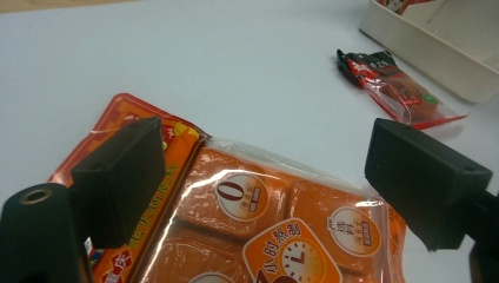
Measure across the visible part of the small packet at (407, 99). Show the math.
True size ≈ 14.5 cm
Edges: (352, 53), (438, 124)
Size in pixels = √((438 − 352)² + (124 − 53)²) = 112 px
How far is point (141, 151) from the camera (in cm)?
8.0
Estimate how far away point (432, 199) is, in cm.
7.3
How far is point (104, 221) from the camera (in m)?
0.067
